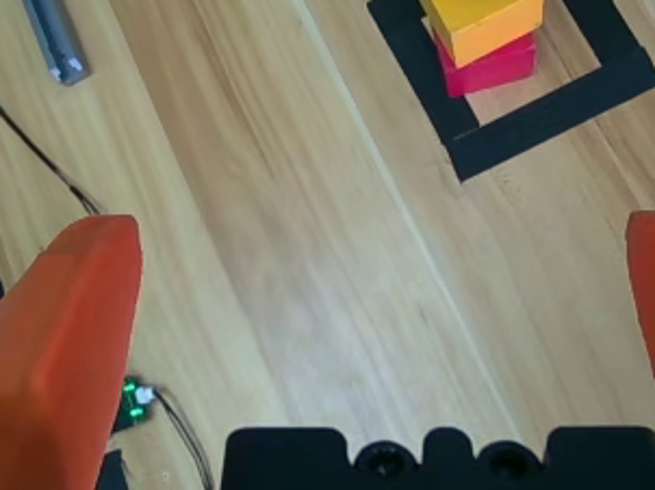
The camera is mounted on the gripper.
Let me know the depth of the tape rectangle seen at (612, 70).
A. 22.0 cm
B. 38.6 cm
B
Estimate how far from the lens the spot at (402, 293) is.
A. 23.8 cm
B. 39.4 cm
B
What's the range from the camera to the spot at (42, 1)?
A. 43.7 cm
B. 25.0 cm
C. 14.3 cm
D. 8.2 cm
A
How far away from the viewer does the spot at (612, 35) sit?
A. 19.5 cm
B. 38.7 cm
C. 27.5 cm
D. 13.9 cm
B
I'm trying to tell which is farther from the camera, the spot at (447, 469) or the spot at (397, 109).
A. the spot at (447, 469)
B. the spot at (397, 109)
B
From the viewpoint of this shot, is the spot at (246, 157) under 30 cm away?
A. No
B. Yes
A
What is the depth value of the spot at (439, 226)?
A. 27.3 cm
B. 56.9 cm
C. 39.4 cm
C
